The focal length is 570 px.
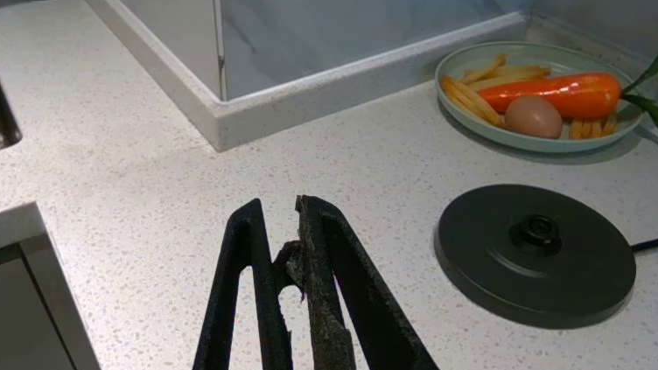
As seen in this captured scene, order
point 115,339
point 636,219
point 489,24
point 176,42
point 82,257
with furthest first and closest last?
point 489,24
point 176,42
point 636,219
point 82,257
point 115,339

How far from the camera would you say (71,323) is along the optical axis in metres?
0.604

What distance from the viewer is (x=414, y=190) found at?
1.708 ft

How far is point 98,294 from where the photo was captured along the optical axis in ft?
1.320

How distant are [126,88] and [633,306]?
0.532m

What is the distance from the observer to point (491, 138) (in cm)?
57.2

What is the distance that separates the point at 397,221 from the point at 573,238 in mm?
134

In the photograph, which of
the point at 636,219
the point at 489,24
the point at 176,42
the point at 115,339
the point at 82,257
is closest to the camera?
the point at 115,339

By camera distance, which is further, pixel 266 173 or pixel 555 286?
pixel 266 173

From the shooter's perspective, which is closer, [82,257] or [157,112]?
[82,257]

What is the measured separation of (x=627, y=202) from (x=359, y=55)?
284 mm

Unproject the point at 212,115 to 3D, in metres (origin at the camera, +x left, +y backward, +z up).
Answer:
(0.113, -0.533, 0.065)

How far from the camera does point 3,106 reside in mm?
671

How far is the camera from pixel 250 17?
1.670 feet

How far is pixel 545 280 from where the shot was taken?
0.431 m

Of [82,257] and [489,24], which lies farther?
[489,24]

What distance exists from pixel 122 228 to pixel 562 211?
0.363 meters

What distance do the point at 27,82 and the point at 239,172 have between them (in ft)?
1.025

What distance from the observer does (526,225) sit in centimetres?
45.4

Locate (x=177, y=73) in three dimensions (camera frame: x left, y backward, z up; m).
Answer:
(0.161, -0.586, 0.116)

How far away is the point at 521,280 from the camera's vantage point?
0.429 meters

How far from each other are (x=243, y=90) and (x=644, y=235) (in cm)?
36.6

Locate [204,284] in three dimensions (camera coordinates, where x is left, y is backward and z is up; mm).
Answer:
(96, -418, -76)
